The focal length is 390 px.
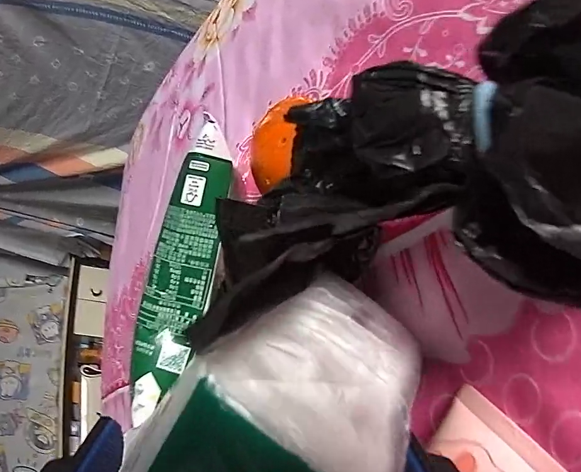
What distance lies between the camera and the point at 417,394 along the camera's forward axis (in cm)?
12.3

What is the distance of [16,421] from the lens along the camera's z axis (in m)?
1.697

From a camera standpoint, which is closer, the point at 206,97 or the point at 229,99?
the point at 229,99

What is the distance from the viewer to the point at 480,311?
113 mm

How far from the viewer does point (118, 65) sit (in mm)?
1264

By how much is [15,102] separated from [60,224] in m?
0.927

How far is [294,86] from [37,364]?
249.7cm

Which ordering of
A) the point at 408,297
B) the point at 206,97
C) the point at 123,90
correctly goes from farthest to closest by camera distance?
the point at 123,90
the point at 206,97
the point at 408,297

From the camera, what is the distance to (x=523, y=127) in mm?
75

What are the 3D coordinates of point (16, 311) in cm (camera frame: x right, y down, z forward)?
(-178.2, 41.5, 203.7)

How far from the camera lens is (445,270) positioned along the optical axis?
0.127 meters

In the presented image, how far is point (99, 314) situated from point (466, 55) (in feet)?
8.484

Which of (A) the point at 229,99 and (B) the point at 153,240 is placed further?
(B) the point at 153,240

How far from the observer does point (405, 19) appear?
168mm

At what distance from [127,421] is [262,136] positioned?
0.339 metres

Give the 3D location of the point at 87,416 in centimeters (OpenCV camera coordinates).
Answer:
(-123.2, 105.7, 191.8)

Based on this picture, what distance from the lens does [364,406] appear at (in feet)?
0.256

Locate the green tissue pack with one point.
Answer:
(266,452)
